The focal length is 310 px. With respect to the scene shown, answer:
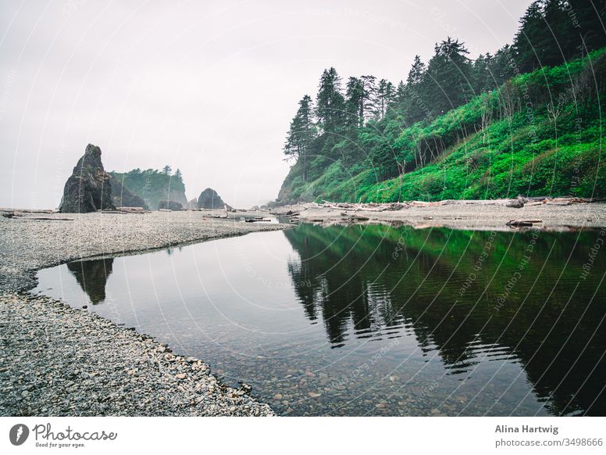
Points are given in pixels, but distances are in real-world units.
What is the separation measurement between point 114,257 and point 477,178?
5300 centimetres

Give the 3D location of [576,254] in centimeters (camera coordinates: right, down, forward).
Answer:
(1706, 168, 1922)

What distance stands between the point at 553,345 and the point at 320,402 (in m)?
6.87

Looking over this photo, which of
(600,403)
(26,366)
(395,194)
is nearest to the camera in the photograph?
(600,403)

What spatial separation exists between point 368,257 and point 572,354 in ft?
51.5

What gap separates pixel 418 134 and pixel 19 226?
250ft

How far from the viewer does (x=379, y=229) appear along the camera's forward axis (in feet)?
139

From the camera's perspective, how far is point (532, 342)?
8.93 m

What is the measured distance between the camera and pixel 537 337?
918 cm

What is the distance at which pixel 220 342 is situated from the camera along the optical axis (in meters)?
9.90

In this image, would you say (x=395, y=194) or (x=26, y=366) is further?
(x=395, y=194)

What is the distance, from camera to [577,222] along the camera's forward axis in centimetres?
3357

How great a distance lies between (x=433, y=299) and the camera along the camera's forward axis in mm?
13297

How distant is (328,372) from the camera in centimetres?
795

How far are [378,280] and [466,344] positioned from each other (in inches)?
313

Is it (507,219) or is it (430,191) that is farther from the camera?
(430,191)

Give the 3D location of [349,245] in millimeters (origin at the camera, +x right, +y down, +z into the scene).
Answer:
(4509, 1765, 29967)

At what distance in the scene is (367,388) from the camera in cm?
720

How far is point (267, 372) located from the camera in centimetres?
796

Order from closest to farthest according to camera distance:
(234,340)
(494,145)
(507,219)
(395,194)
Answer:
(234,340) < (507,219) < (494,145) < (395,194)

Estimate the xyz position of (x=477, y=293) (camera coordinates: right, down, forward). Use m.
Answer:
(7.77, 2.93, 13.76)

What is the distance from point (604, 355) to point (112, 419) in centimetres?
1135
